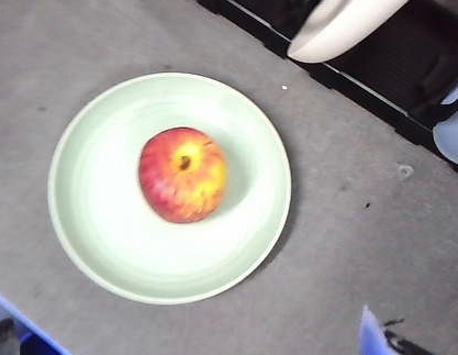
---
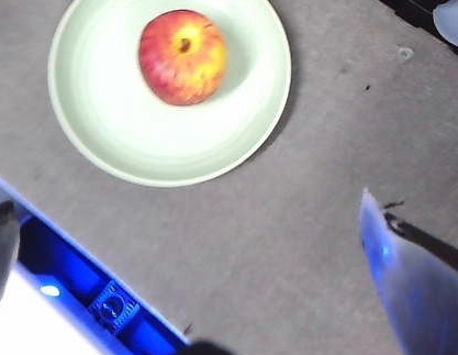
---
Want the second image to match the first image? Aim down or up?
up
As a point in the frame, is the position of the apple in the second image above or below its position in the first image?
above
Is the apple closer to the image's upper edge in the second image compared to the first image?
yes
